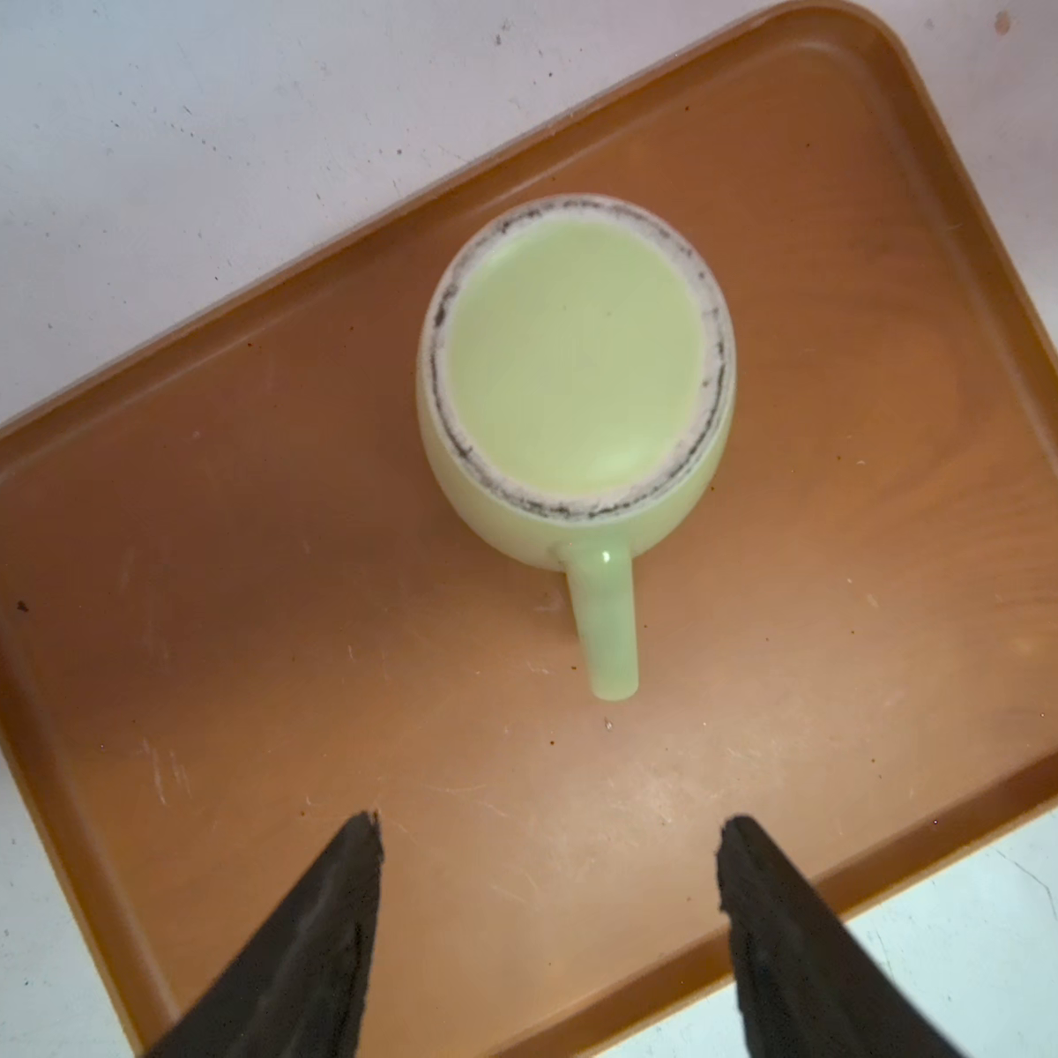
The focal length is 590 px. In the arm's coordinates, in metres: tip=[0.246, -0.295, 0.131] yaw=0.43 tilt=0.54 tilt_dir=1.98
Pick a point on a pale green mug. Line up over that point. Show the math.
Pale green mug: pixel (576, 372)
Where the gripper would land: (544, 695)
Gap right in the picture ≈ 0.006 m
Gap up in the picture ≈ 0.078 m
Picture right, in the arm's axes = (cos(yaw), sin(yaw)) = (cos(0.43), sin(0.43)) = (0.909, 0.417)
Picture up, in the arm's axes = (-sin(yaw), cos(yaw)) = (-0.417, 0.909)
Move = gap right × picture right + gap up × picture up = 0.006 × (0.909, 0.417) + 0.078 × (-0.417, 0.909) = (-0.027, 0.073) m
Target = tip + move = (0.246, -0.295) + (-0.027, 0.073) = (0.219, -0.222) m
Length of the move = √((-0.027)² + 0.073²) = 0.078 m
Lined up already (within 0.02 m)? 0.078 ≥ 0.02, so no
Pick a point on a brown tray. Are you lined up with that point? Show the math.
Brown tray: pixel (253, 648)
Where the gripper would land: (544, 695)
Gap right in the picture ≈ -0.105 m
Gap up in the picture ≈ 0.016 m
Picture right, in the arm's axes = (cos(yaw), sin(yaw)) = (cos(0.43), sin(0.43)) = (0.909, 0.417)
Picture up, in the arm's axes = (-sin(yaw), cos(yaw)) = (-0.417, 0.909)
Move = gap right × picture right + gap up × picture up = -0.105 × (0.909, 0.417) + 0.016 × (-0.417, 0.909) = (-0.102, -0.029) m
Target = tip + move = (0.246, -0.295) + (-0.102, -0.029) = (0.144, -0.324) m
Length of the move = √((-0.102)² + (-0.029)²) = 0.106 m
Lined up (within 0.02 m)? 0.106 ≥ 0.02, so no
